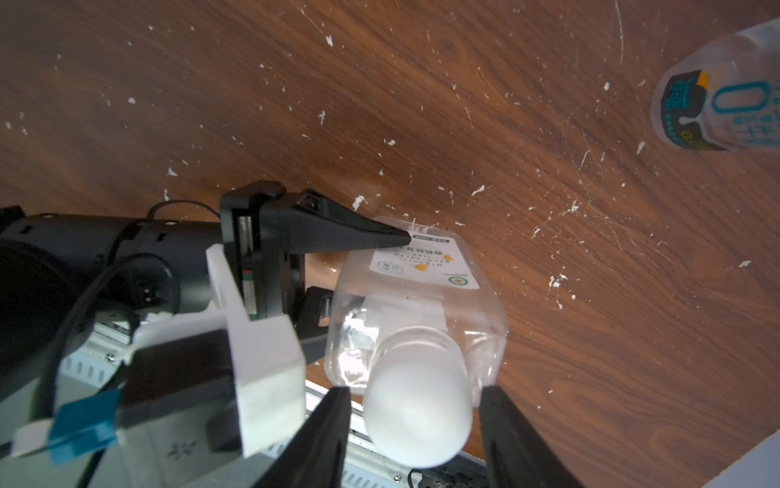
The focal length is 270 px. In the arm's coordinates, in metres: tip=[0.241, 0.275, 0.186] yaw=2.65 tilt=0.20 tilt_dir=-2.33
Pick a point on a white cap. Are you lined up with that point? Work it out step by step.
White cap: pixel (418, 412)
Where the gripper would land: (405, 399)
Error right in the image ≈ 0.005 m
Error up in the image ≈ -0.004 m
Image right, in the arm's axes = (cos(yaw), sin(yaw)) = (cos(2.65), sin(2.65)) = (-0.882, 0.472)
Image up, in the arm's axes = (-sin(yaw), cos(yaw)) = (-0.472, -0.882)
Move = error right · image right + error up · image up = 0.005 · (-0.882, 0.472) + (-0.004) · (-0.472, -0.882) = (-0.003, 0.006) m
Goal = tip + move = (0.241, 0.275) + (-0.003, 0.006) = (0.238, 0.281) m
Length of the move = √((-0.003)² + 0.006²) = 0.007 m
Lined up (within 0.02 m)? 0.007 < 0.02, so yes
